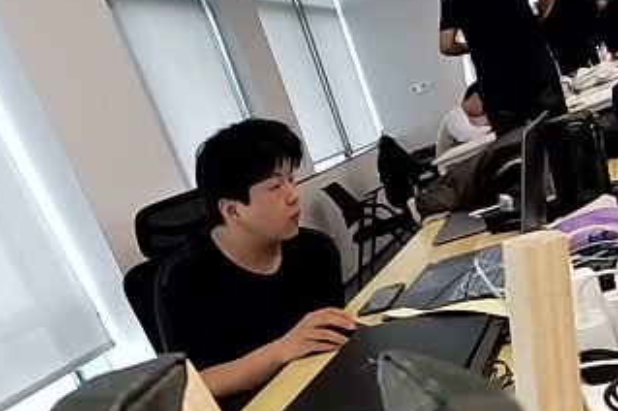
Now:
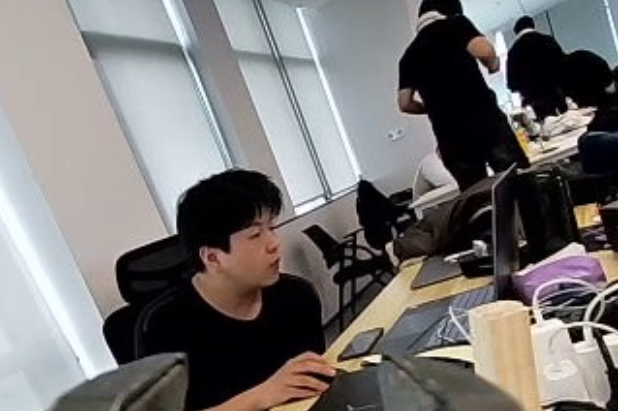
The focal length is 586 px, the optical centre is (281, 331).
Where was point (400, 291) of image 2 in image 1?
[421, 248]
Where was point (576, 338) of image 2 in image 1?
[606, 286]
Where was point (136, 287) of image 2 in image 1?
[155, 242]
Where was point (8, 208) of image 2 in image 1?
[27, 162]
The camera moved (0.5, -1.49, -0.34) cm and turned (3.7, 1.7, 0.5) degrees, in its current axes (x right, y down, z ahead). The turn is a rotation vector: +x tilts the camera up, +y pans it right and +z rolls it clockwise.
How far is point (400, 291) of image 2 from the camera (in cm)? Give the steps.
Same point in image 1: (421, 248)
Lens distortion: small
With the camera's turn undone = (421, 248) rotated by (-3.7, -1.7, -0.5) degrees = (401, 286)
Disparity in y = 286 - 291 = -5 px, too small to triangulate
Estimated depth ~ 157.8 cm
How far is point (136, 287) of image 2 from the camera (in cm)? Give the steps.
Same point in image 1: (155, 242)
Lens distortion: small
With the camera's turn undone = (155, 242) rotated by (-3.7, -1.7, -0.5) degrees = (137, 281)
Disparity in y = 281 - 287 = -6 px, too small to triangulate
Estimated depth ~ 166.9 cm
